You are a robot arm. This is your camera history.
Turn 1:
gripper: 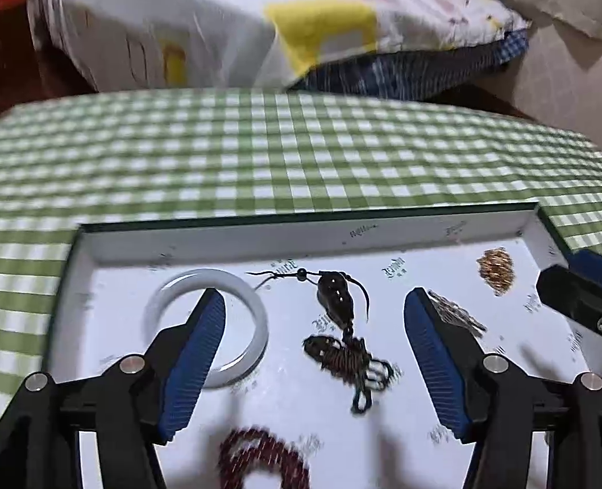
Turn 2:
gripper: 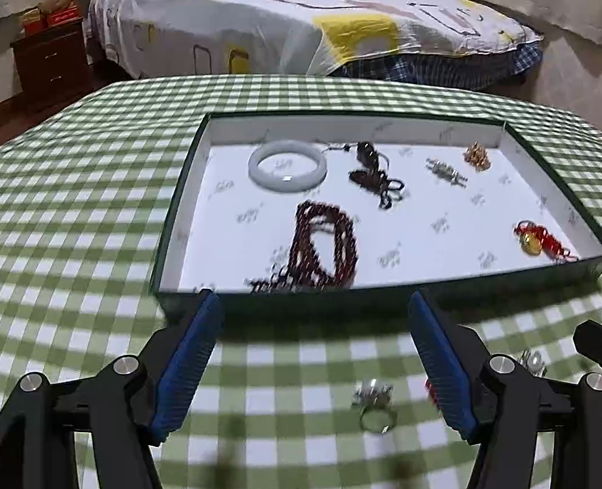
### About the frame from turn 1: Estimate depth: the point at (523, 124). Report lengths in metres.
Estimated at 0.437 metres.

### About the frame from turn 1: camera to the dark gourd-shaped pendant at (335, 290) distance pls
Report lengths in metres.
Approximately 0.199 metres.

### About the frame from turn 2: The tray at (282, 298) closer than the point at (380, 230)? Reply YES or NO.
YES

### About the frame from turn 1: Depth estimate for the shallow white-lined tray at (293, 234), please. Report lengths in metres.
About 0.211 metres from the camera.

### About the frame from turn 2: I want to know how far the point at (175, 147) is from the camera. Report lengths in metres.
Estimated at 0.340 metres.

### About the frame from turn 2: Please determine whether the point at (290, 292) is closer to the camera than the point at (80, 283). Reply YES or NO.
YES

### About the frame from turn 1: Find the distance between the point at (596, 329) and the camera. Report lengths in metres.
Roughly 0.097 metres from the viewpoint.

